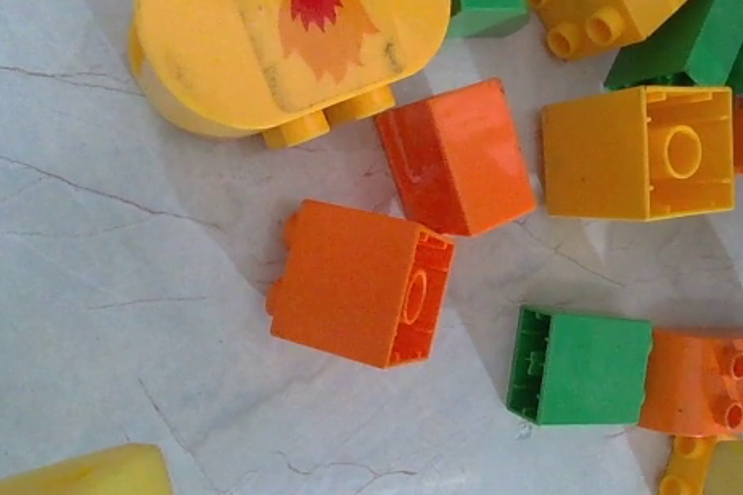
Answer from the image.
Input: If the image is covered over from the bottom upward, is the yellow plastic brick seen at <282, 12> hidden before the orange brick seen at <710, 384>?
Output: No.
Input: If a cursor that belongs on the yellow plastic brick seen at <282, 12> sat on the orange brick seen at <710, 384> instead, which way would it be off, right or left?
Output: Right.
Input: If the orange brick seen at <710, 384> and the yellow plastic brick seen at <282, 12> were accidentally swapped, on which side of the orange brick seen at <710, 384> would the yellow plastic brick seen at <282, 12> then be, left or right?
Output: Right.
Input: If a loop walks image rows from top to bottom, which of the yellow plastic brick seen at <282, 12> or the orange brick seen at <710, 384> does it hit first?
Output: The yellow plastic brick.
